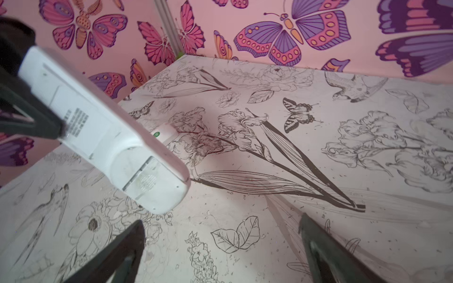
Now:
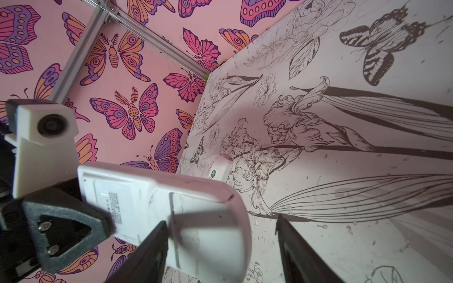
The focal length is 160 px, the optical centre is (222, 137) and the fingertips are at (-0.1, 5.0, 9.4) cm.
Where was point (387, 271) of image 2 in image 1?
[253, 218]
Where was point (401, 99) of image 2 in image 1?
[292, 145]
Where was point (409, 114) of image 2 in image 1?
[292, 152]
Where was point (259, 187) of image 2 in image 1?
[195, 159]
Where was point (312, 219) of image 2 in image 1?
[225, 188]
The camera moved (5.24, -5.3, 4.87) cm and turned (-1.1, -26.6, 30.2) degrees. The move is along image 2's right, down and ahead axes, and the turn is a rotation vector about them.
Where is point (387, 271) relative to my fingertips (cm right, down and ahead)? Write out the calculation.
Match in image 1: (253, 218)
Lens distortion: small
With the camera's turn undone = (253, 218) rotated by (1.1, 26.6, -30.2) degrees = (394, 181)
Shift in y = 181 - 271 = -90 px
Pixels from centre = 181 - 137 = 44 px
Depth = (focal length * move down - pixels from centre * move ahead) / shift = (160 * (-5.3) - 44 * 4.87) / (-90) = (-848 - 214.28) / (-90) = -1062.28 / (-90) = 11.8 cm
Right of the camera: about 12.2 cm
Down from the camera: about 9.3 cm
From the fingertips = (right, down, depth) - fingertips = (12.2, 9.3, 11.8) - (-0.1, 5.0, 9.4) = (12.3, 4.3, 2.4) cm
Between the fingers? no
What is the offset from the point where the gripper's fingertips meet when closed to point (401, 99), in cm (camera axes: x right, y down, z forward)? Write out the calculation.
Match in image 1: (292, 145)
Lens distortion: small, but non-square pixels can throw off triangulation
Depth by eye: about 14.3 cm
Right of the camera: about 16.1 cm
Down from the camera: about -3.2 cm
From the fingertips = (right, down, depth) - fingertips = (16.1, -3.2, 14.3) - (-0.1, 5.0, 9.4) = (16.2, -8.2, 4.9) cm
Between the fingers? no
